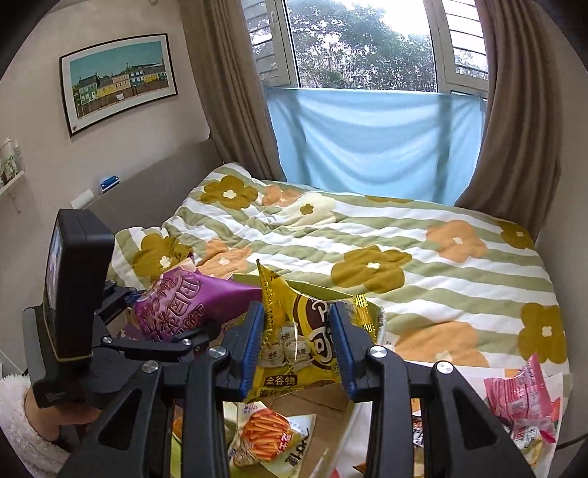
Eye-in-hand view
Prompt: What's the distance from my viewpoint to point [288, 156]? [meters] Answer in a sentence.
Response: I'd say 1.506m.

Prompt: is the purple bag at [180, 306] more distant from the lens than the carton at [324, 402]
Response: nope

Prompt: Estimate depth: point [428, 375]. [meters] Answer in a sentence.
Response: It's roughly 0.061m from the lens.

Prompt: Length of the straight line joining point [458, 321] and point [174, 206]? [meters] Answer in a sentence.
Response: They're about 1.400m apart.

Prompt: Depth to point [458, 101], please. [meters] Tell me briefly.
Response: About 0.828m.

Prompt: Which would the camera see as farther away: point [174, 206] or point [458, 321]? Answer in a sentence.
Response: The more distant is point [174, 206].

